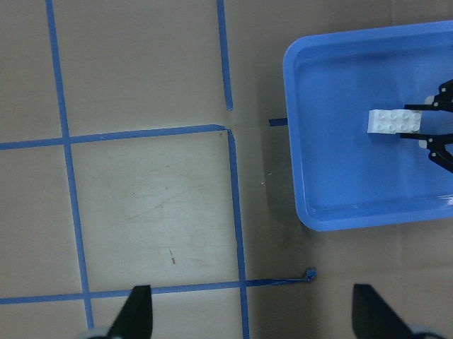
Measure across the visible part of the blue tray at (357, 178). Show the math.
Real span ≈ 26.1 cm
Edge pixels: (366, 30), (384, 224)
Span in pixels = √((384 - 366)² + (224 - 30)²) = 195 px
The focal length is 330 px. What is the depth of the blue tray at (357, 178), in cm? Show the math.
Distance from the camera = focal length × real span / span in pixels = 330 × 26.1 / 195 = 44.2 cm
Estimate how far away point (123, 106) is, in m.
0.475
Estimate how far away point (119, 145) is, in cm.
48.0
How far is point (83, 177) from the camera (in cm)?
48.5
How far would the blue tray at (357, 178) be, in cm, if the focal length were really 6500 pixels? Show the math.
Distance from the camera = focal length × real span / span in pixels = 6500 × 26.1 / 195 = 870.0 cm
